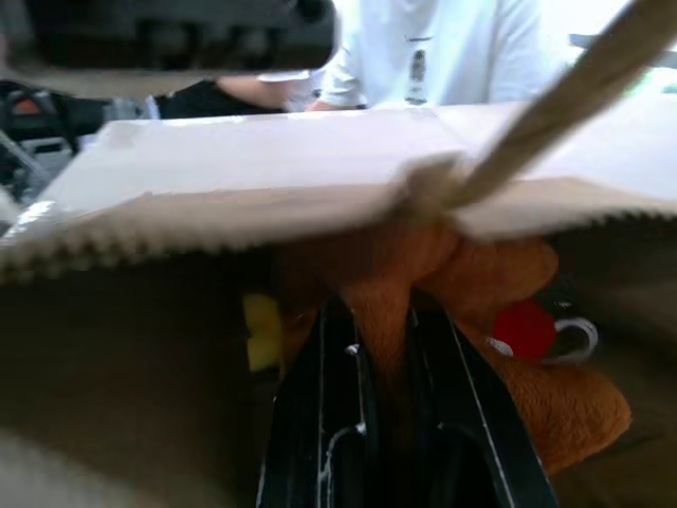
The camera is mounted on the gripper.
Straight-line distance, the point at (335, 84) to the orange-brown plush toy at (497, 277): 0.848 m.
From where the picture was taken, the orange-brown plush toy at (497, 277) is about 0.105 m away.
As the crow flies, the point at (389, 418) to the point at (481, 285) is 0.047 m.
